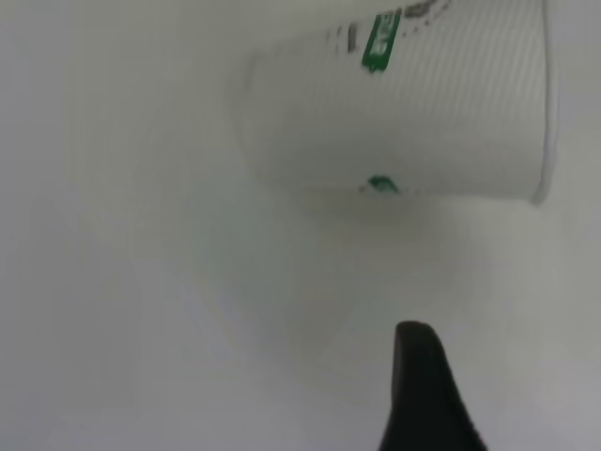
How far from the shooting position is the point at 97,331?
33.9 cm

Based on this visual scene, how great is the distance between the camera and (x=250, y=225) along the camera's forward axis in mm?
324

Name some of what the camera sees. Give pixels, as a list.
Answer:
- cup (404, 104)

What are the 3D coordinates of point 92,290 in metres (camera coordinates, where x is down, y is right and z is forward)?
(0.034, -0.125, 0.338)

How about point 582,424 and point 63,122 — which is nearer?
point 582,424

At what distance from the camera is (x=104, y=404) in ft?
1.12

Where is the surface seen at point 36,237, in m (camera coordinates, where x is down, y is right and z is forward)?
(0.003, -0.159, 0.340)

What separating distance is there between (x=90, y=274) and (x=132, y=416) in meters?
0.09

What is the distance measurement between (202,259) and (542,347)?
19.1 cm

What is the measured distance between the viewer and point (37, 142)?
0.33 metres

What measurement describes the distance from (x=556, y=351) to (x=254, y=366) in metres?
0.16

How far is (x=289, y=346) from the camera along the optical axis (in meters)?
0.33

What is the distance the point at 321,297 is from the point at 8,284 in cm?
18.6

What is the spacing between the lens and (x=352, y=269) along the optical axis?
0.32 metres

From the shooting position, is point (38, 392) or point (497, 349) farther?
point (38, 392)

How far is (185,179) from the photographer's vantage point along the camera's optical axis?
1.073ft

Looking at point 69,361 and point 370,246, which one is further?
point 69,361

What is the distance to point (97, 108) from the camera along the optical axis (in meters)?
0.33
